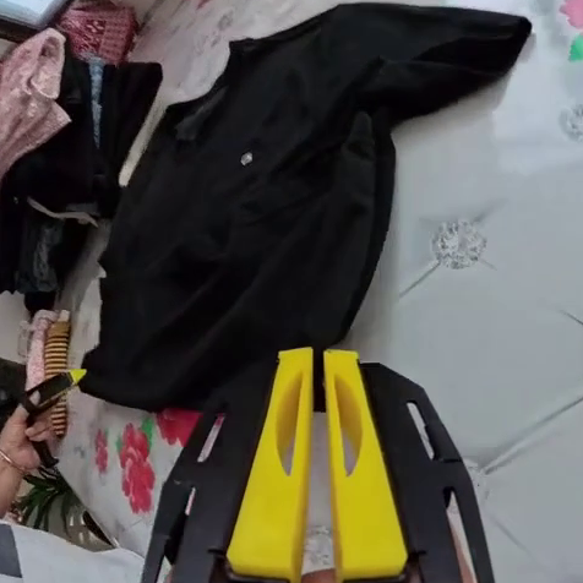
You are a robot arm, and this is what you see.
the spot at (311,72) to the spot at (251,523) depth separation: 0.333 m
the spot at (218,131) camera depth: 0.521 m
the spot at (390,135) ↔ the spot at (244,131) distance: 0.244 m
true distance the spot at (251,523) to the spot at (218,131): 0.563 m
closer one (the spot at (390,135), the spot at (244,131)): the spot at (390,135)
